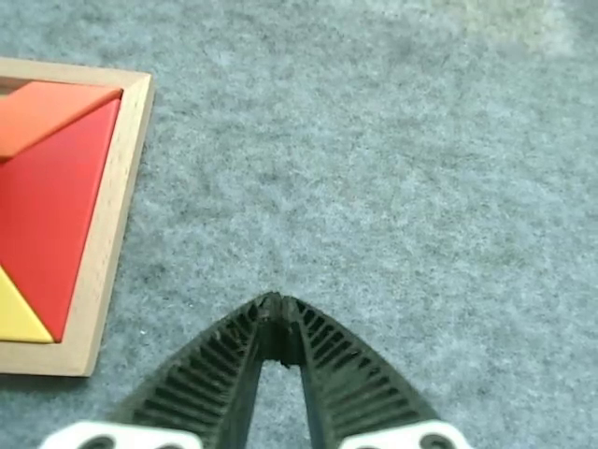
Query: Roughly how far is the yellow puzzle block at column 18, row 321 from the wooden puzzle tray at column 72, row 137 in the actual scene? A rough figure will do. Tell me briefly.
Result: Close to 70 millimeters.
